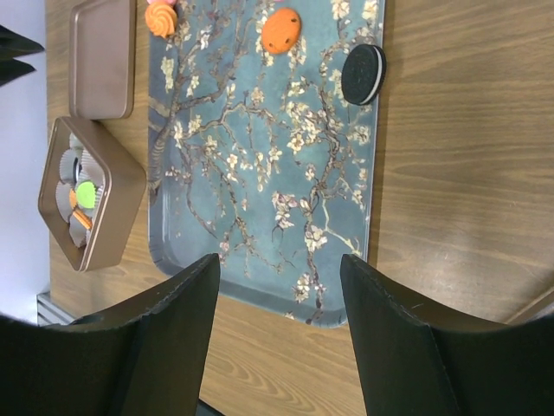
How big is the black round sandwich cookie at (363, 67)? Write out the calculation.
Real size ~ 4.6 cm
Edge pixels: (363, 43), (363, 105)
Size in the image = 105 - 43 = 62 px
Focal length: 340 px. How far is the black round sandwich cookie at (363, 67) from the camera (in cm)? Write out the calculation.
Depth = focal length * real size / size in the image = 340 * 4.6 / 62 = 25.2 cm
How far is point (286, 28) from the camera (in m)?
0.315
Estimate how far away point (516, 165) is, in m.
0.232
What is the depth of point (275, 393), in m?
0.371
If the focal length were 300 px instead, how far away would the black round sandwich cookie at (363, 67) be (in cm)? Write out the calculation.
Depth = focal length * real size / size in the image = 300 * 4.6 / 62 = 22.3 cm
